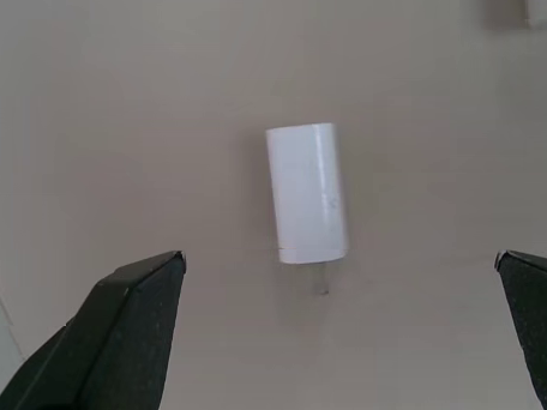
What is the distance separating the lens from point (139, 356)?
0.074 metres

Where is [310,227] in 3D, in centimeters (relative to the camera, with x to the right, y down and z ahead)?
(1.2, 0.7, 14.7)

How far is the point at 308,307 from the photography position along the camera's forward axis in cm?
17.6

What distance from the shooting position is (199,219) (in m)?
0.181

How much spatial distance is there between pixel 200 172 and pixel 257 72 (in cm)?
4.2

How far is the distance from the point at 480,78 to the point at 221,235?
110mm

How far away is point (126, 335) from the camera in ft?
0.228

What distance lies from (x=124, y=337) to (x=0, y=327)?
0.173 m

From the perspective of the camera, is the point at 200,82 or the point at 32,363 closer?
the point at 32,363

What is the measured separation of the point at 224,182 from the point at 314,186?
45 mm

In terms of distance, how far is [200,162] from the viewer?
0.179 meters

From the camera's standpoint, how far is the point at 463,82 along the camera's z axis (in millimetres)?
164

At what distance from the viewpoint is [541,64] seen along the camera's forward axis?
0.521 ft

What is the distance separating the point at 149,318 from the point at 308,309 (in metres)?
0.105

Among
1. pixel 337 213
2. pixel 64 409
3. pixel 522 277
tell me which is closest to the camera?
pixel 64 409

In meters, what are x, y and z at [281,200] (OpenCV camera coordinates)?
(0.003, -0.001, 0.147)

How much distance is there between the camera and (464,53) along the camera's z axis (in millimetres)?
163

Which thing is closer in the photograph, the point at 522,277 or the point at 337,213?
the point at 522,277

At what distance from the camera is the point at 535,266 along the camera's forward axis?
3.32 inches

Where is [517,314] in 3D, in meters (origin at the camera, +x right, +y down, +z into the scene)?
(0.050, 0.022, 0.091)

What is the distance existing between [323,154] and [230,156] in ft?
0.145

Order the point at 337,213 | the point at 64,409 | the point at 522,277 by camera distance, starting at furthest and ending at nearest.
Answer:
the point at 337,213
the point at 522,277
the point at 64,409
